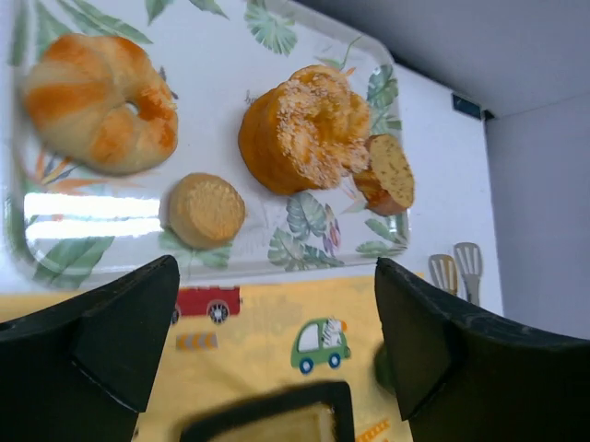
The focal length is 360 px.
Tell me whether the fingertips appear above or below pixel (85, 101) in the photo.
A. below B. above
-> A. below
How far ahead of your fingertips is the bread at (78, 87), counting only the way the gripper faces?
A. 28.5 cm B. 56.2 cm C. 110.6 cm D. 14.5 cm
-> D. 14.5 cm
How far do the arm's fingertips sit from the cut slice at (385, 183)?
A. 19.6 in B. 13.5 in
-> B. 13.5 in
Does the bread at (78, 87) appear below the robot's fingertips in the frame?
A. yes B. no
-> B. no
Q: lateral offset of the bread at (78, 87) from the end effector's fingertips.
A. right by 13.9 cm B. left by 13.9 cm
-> B. left by 13.9 cm
